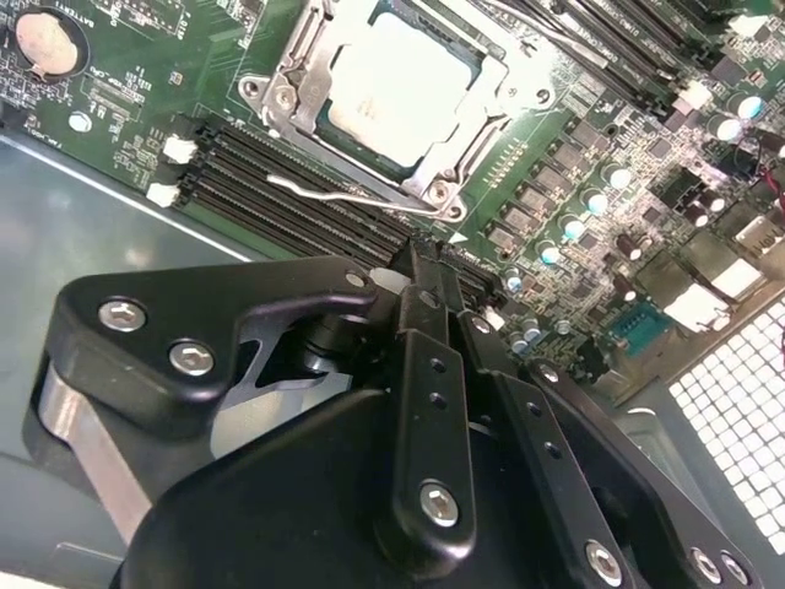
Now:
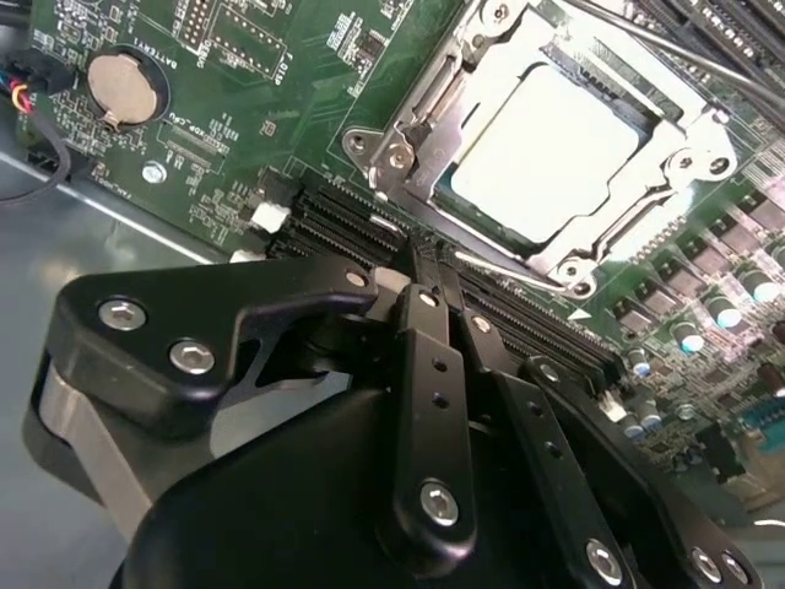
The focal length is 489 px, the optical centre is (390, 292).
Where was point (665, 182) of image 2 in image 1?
[501, 111]
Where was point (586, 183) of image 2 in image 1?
[438, 113]
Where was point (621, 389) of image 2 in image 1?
[495, 299]
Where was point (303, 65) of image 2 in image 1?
[200, 22]
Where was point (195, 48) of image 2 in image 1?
[108, 9]
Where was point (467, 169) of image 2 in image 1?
[341, 105]
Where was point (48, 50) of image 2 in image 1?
out of view
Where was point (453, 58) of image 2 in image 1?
[316, 10]
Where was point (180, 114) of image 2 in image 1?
[100, 68]
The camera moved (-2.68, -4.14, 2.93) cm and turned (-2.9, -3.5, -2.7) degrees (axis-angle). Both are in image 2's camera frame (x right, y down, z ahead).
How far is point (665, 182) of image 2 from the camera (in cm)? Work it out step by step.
Same point in image 1: (501, 111)
Lens distortion: small
Corrected for the turn = (501, 111) rotated by (2.9, 3.5, 2.7) degrees = (545, 85)
Disparity in x = 545 - 665 = -120 px
Pixels from centre = 545 - 390 = 155 px
Depth = (focal length * move right - pixels from centre * move ahead) / disparity = (489 * (-2.68) - 155 * 2.93) / (-120) = (-1310.52 - 454.15) / (-120) = -1764.67 / (-120) = 14.7 cm
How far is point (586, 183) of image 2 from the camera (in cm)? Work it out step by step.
Same point in image 1: (438, 113)
Lens distortion: small
Corrected for the turn = (438, 113) rotated by (2.9, 3.5, 2.7) degrees = (479, 86)
Disparity in x = 479 - 586 = -107 px
Pixels from centre = 479 - 390 = 89 px
Depth = (focal length * move right - pixels from centre * move ahead) / disparity = (489 * (-2.68) - 89 * 2.93) / (-107) = (-1310.52 - 260.77) / (-107) = -1571.29 / (-107) = 14.7 cm
